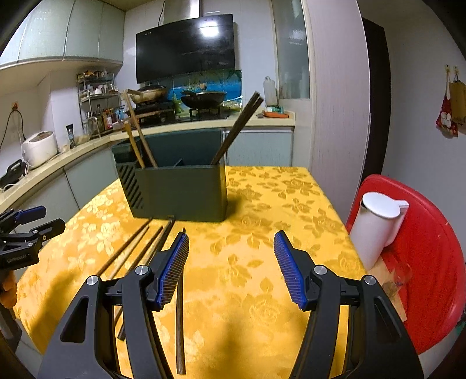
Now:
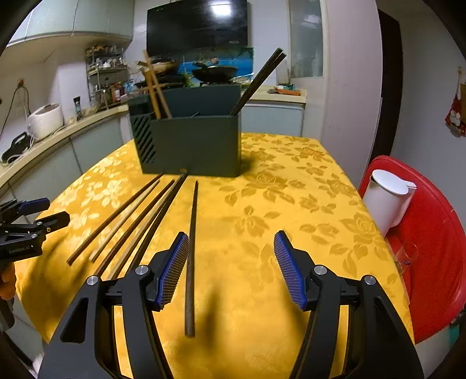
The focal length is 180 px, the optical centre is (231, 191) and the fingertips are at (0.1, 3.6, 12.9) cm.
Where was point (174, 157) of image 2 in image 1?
[161, 204]
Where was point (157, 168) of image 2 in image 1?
[146, 213]
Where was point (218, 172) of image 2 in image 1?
[204, 218]
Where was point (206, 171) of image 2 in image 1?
[193, 217]
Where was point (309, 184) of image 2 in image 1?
[294, 225]
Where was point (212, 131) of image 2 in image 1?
[194, 181]
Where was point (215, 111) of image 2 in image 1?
[197, 157]
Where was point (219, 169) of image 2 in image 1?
[205, 215]
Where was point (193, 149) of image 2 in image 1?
[178, 198]
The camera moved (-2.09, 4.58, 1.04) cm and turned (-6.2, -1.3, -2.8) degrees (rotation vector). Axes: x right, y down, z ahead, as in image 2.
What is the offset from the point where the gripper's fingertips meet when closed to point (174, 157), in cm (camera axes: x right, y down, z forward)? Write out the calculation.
In image 1: (161, 204)
Lens distortion: too large to triangulate
Estimated depth ≈ 31.8 cm
Right of the camera ≈ -10.6 cm
Down from the camera ≈ -6.2 cm
From the fingertips = (right, down, depth) - fingertips = (-10.6, -6.2, 31.8) - (0.1, 3.6, 12.9) = (-10.7, -9.8, 18.9) cm
Between the fingers? no
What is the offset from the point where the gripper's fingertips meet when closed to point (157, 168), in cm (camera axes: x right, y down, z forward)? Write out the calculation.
In image 1: (146, 213)
Lens distortion: too large to triangulate
Estimated depth ≈ 33.7 cm
Right of the camera ≈ -14.8 cm
Down from the camera ≈ -4.5 cm
From the fingertips = (right, down, depth) - fingertips = (-14.8, -4.5, 33.7) - (0.1, 3.6, 12.9) = (-14.9, -8.1, 20.8) cm
Between the fingers? no
